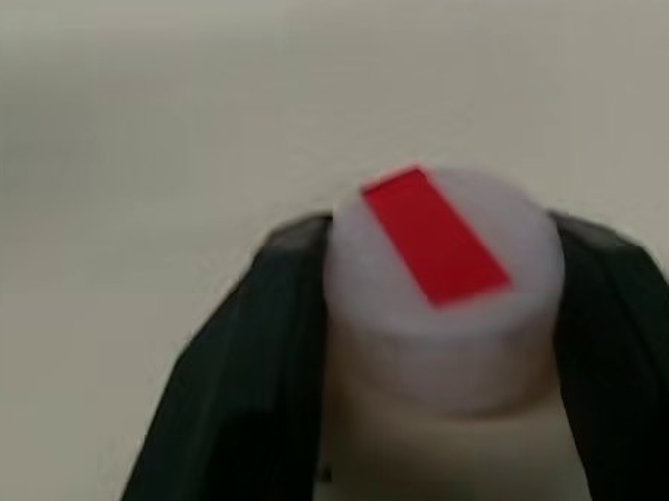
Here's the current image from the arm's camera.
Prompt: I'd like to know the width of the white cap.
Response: approx. 3.2 centimeters

